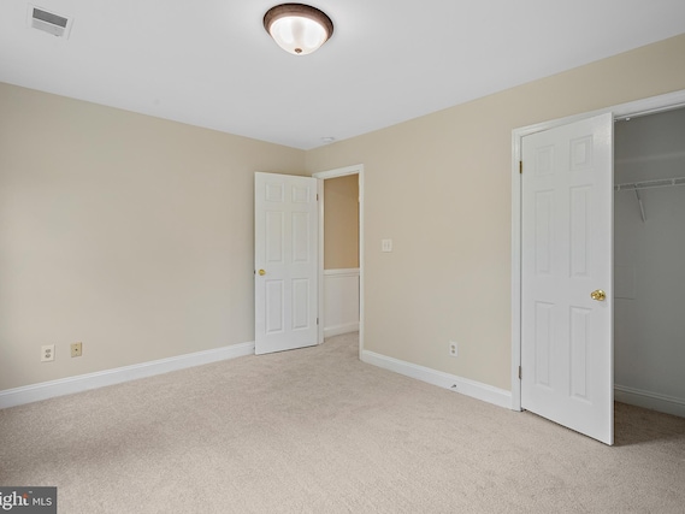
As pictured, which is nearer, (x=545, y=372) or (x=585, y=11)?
(x=585, y=11)

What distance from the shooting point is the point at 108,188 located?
3463 mm

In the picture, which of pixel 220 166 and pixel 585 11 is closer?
pixel 585 11

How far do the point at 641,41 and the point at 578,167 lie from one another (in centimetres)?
78

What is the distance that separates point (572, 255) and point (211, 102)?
121 inches

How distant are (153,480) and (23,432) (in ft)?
4.03

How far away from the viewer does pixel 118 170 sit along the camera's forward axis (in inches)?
138

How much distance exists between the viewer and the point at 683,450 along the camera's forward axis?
2.18 metres

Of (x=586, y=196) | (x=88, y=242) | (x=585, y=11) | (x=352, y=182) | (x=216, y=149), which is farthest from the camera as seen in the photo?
(x=352, y=182)

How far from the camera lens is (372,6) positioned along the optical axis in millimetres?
1941

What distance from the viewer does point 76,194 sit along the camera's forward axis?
3.30 meters

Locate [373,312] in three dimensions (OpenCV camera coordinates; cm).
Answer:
(34, 59, 404)

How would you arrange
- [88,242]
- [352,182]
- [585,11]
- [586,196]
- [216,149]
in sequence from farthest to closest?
[352,182]
[216,149]
[88,242]
[586,196]
[585,11]

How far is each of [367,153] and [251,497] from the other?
3247mm

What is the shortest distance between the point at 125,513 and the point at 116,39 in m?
2.55

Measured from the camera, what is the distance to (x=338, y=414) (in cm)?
278

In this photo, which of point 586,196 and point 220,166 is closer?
point 586,196

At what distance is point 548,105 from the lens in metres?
2.66

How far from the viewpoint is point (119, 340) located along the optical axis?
139 inches

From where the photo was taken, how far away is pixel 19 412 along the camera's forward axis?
291 cm

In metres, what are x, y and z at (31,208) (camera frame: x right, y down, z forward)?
(-2.44, -0.38, 3.10)

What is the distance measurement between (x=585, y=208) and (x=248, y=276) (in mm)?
3383

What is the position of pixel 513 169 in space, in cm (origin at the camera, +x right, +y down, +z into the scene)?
(130, -66, 281)
